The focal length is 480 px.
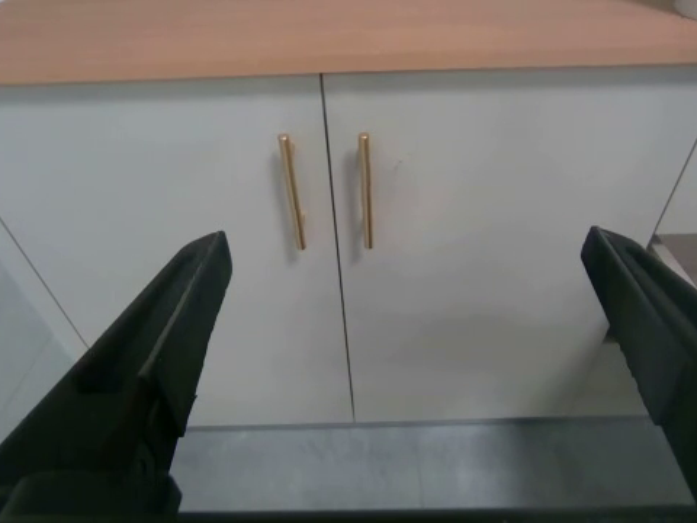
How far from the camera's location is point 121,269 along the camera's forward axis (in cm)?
63.1

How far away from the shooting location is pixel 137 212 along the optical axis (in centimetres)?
56.7

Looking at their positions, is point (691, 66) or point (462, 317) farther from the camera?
point (462, 317)

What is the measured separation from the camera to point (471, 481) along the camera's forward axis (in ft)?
2.95

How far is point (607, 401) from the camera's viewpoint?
32.70 inches

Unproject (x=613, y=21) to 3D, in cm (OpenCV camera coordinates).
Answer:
(27.1, -24.7, 47.2)

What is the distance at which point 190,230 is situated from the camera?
1.911 ft

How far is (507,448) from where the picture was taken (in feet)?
3.09

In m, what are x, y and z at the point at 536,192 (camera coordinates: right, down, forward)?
(0.215, -0.079, 0.535)

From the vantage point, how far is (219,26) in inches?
19.41

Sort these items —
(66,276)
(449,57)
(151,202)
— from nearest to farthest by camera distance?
(449,57) → (151,202) → (66,276)

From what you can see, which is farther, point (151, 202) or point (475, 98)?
point (151, 202)

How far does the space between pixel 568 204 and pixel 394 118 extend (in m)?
0.24

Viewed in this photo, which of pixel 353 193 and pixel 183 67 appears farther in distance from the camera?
pixel 353 193

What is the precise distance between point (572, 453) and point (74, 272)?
0.94m

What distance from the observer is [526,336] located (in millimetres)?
710

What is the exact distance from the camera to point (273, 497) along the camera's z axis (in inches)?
35.45

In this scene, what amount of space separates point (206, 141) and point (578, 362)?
0.65 m

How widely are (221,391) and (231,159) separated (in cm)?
46.3

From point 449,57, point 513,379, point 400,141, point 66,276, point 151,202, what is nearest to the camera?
point 449,57

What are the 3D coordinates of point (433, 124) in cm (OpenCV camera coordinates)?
(8.6, -14.0, 48.1)

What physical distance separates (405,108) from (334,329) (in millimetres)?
354

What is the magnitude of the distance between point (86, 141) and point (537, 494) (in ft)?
3.05
